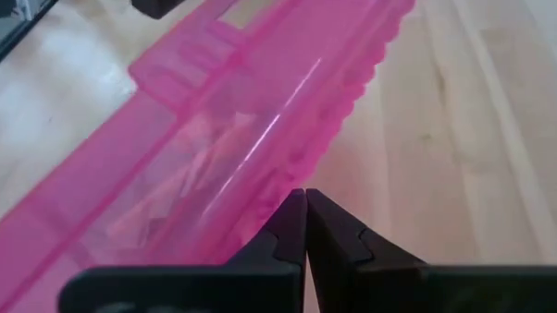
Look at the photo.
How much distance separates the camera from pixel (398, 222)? Around 19.3 centimeters.
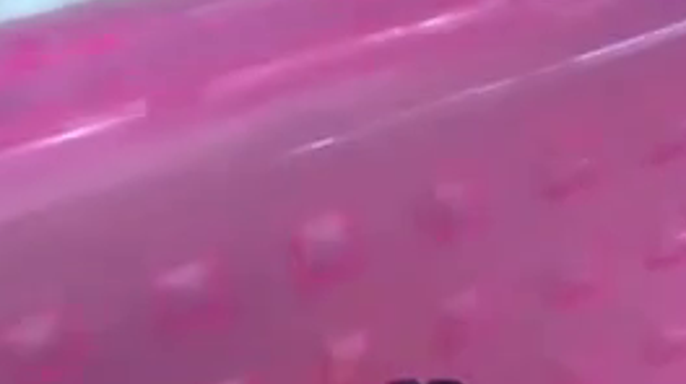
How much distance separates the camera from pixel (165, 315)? Around 9.6 centimeters.
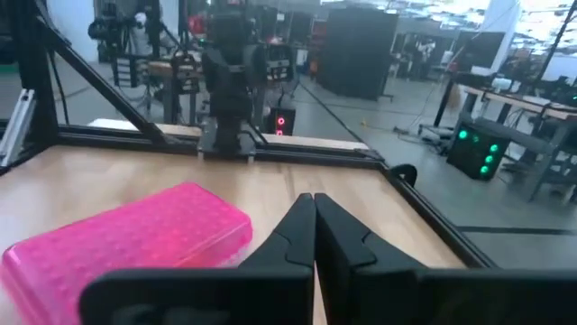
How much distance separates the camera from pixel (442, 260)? Around 42.5 centimeters.
